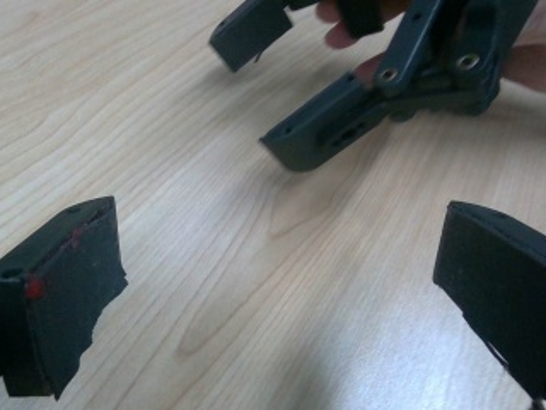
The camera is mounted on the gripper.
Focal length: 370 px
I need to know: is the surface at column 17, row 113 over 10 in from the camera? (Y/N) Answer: N.
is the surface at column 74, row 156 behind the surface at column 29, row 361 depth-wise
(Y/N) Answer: Y.
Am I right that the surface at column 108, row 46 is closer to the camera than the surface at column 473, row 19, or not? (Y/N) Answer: N.
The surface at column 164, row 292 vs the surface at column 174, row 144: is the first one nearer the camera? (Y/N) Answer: Y.
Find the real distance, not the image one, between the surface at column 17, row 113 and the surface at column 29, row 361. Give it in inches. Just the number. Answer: 6.5
